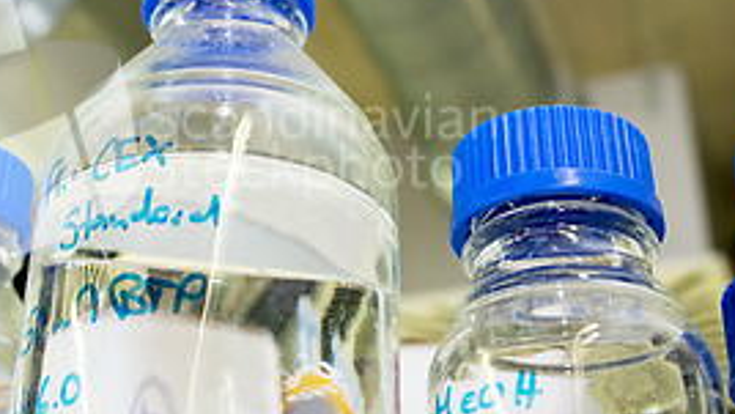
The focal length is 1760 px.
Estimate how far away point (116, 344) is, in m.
0.440
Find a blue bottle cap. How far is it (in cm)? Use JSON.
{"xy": [552, 163], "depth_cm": 46.7}
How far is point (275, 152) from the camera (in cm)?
48.1
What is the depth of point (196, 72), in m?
0.505
